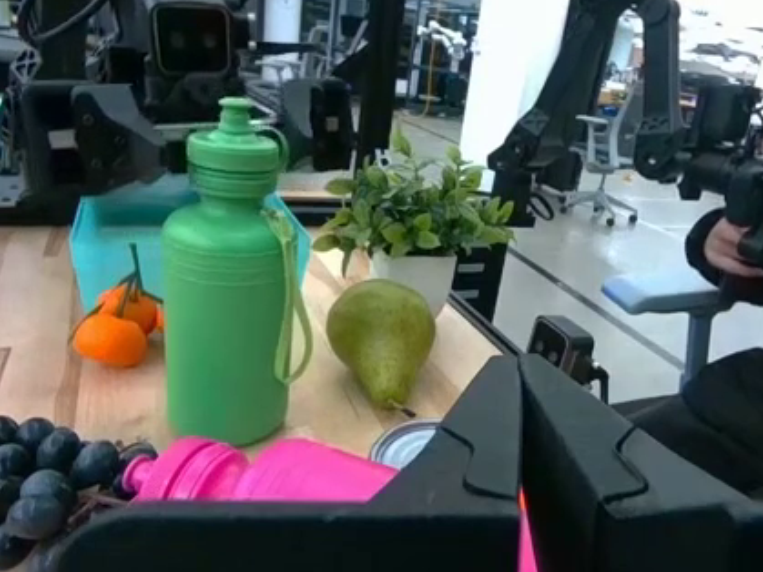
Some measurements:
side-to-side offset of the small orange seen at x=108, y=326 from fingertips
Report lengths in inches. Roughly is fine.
10 inches to the left
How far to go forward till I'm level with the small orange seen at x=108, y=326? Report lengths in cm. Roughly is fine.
around 26 centimeters
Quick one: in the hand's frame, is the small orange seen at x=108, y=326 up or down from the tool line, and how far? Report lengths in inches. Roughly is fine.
4 inches down
